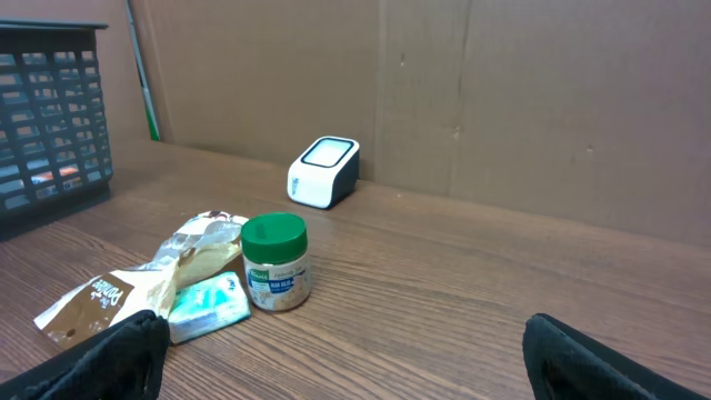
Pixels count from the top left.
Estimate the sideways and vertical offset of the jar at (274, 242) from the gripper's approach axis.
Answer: The in-plane displacement from the gripper axis to the jar at (274, 242) amounts to 7.5 cm to the left and 10.9 cm down.
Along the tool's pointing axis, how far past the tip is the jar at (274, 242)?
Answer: I'd say 22.1 cm.
